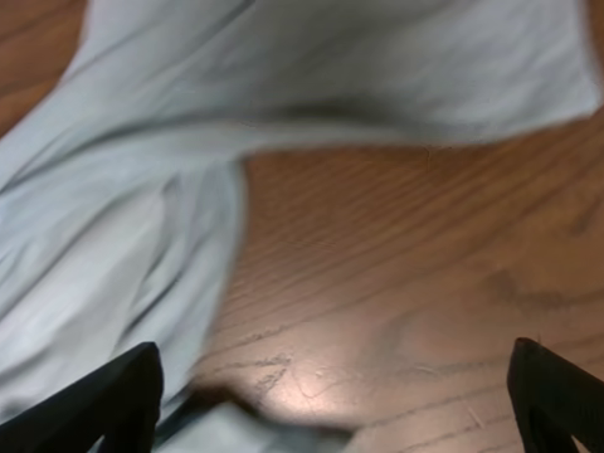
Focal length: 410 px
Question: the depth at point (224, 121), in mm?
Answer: About 226 mm.

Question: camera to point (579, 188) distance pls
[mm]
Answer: About 209 mm.

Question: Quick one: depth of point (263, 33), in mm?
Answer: About 220 mm.

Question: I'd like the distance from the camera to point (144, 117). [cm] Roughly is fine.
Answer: About 23 cm.

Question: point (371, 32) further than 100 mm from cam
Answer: Yes.

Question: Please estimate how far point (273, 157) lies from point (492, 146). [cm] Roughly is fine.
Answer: About 12 cm.

